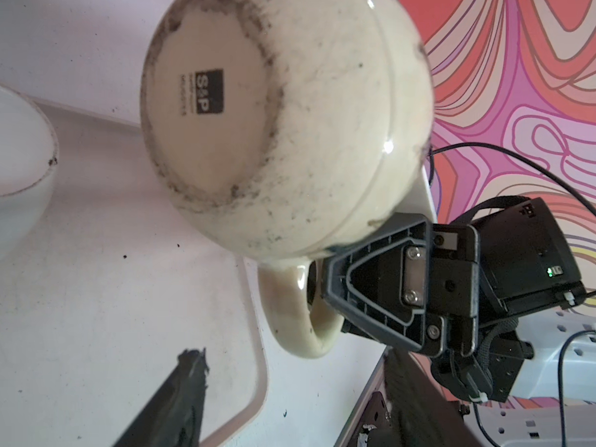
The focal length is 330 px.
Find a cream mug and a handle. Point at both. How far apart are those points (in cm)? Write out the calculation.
Cream mug: at (288, 90), depth ≈ 7.7 cm
Handle: at (304, 326), depth ≈ 12.0 cm
Offset in the image plane ≈ 7.0 cm
Depth offset = 12.0 - 7.7 = 4.3 cm
Total distance = √(offset in the image plane² + depth offset²) = √(7.0² + 4.3²) = 8.2 cm
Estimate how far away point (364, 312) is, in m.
0.150
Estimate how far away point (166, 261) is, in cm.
29.7
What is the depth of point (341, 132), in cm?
7.9
